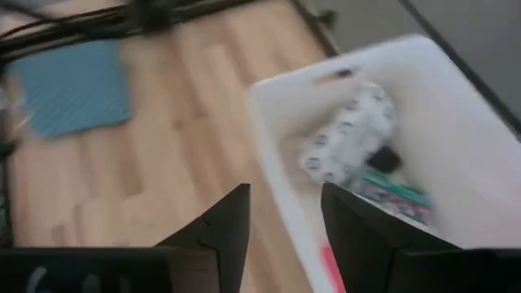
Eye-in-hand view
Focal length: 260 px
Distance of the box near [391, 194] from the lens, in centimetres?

50.2 cm

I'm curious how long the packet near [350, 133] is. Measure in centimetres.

20.3 cm

